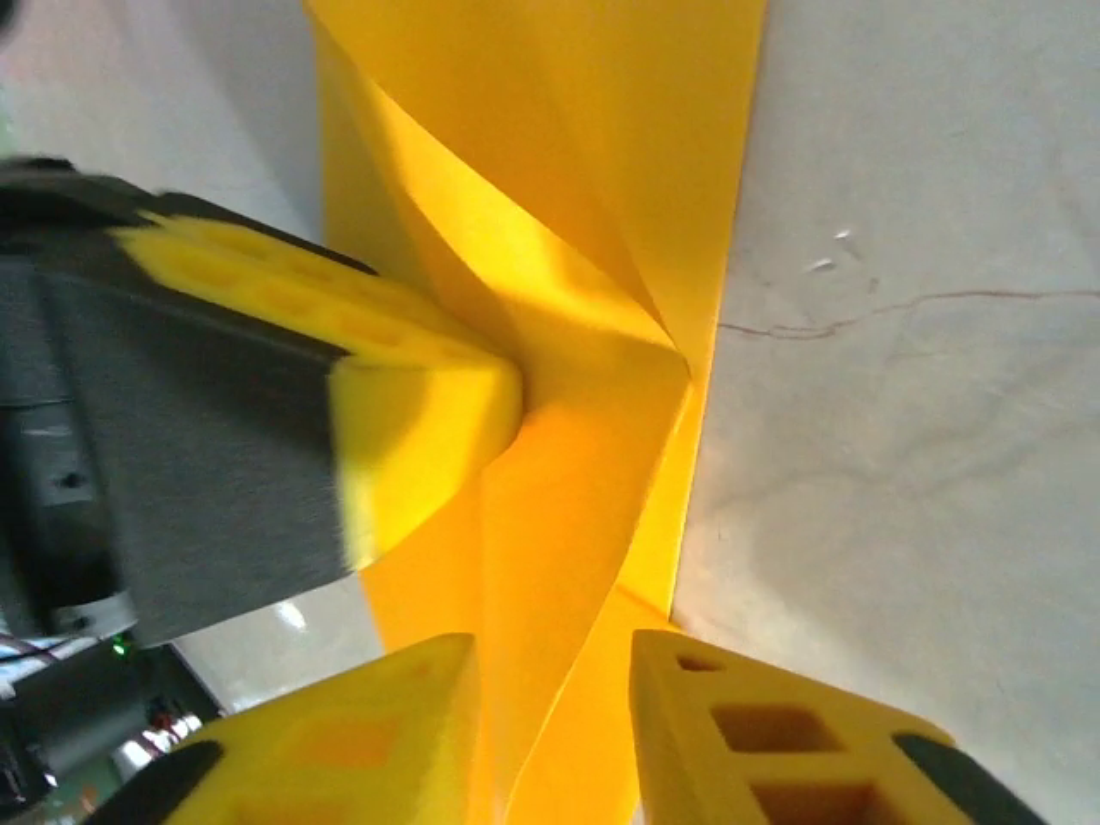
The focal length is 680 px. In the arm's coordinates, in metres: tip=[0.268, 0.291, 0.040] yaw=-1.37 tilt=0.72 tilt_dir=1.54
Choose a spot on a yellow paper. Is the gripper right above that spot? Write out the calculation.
Yellow paper: at (533, 158)
Going straight down, the gripper lands at: (658, 587)
Gap right in the image ~ -0.023 m
Gap up in the image ~ 0.068 m
Image right, in the arm's axes = (cos(yaw), sin(yaw)) = (cos(-1.37), sin(-1.37)) = (0.199, -0.980)
Image up, in the arm's axes = (-sin(yaw), cos(yaw)) = (0.980, 0.199)
Move = gap right * image right + gap up * image up = -0.023 * (0.199, -0.980) + 0.068 * (0.980, 0.199) = (0.062, 0.036) m
New position = tip + move = (0.268, 0.291) + (0.062, 0.036) = (0.330, 0.327) m
Distance to move = sqrt(0.062**2 + 0.036**2) = 0.072 m
Lined up (within 0.02 m)? 0.072 >= 0.02, so no
